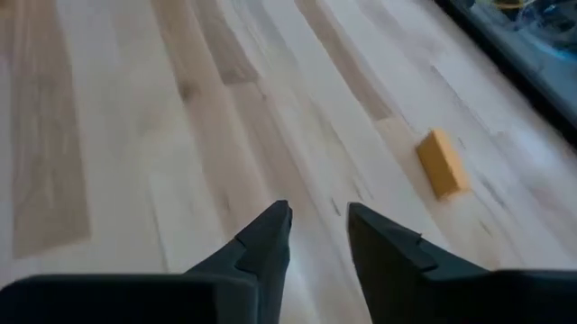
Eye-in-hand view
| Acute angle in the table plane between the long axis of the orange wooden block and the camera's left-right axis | 77° |
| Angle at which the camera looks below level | 59° |
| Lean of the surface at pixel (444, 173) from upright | 8° |
